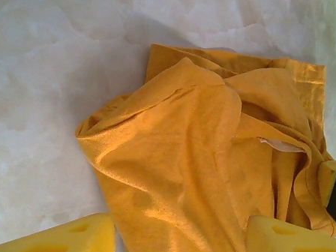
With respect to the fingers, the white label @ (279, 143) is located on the right.
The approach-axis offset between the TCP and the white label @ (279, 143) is 13.6 centimeters.
